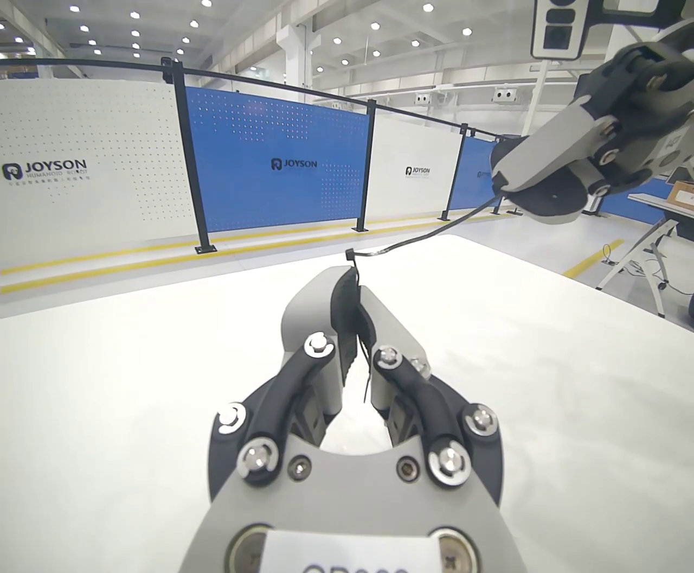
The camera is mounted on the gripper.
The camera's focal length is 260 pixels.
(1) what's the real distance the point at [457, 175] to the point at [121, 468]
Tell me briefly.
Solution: Approximately 368 cm.
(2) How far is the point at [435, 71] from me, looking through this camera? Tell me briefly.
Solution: About 471 cm.
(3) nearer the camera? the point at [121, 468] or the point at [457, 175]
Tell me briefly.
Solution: The point at [121, 468] is closest.
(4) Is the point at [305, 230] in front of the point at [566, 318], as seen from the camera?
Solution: Nope.
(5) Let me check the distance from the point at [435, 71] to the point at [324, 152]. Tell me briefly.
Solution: Straight line: 428 cm.
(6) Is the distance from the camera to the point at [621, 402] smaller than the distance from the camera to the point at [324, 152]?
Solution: Yep.
